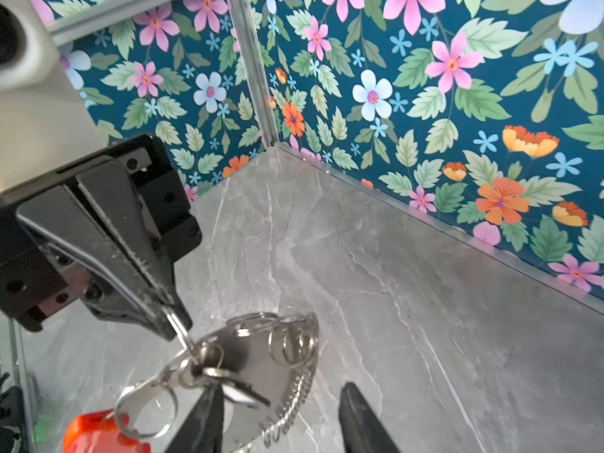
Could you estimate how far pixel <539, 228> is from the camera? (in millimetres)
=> Roughly 476 millimetres.
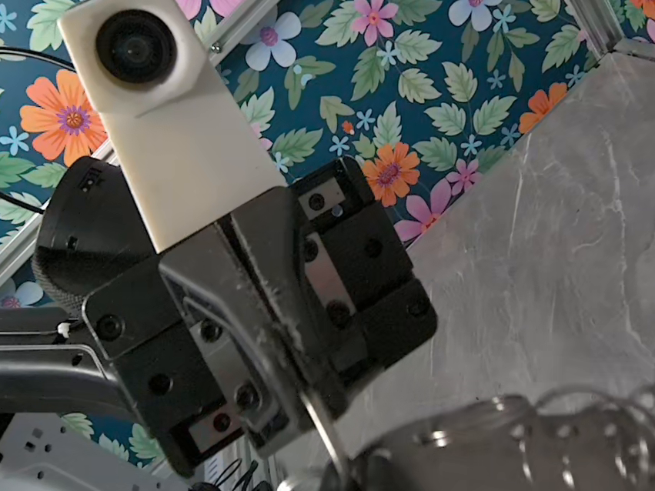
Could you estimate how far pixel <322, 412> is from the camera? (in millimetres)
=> Roughly 108 millimetres.
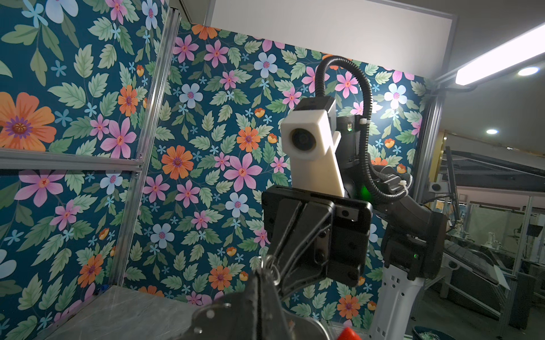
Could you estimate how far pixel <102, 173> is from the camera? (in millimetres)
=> Roughly 557 millimetres.
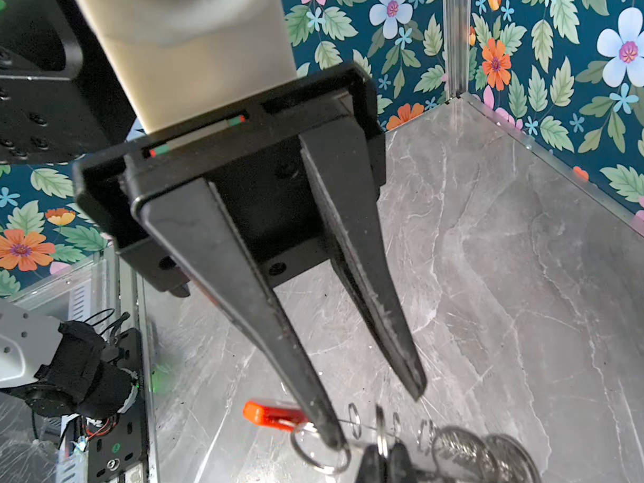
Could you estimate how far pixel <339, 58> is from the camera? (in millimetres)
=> Roughly 691 millimetres.
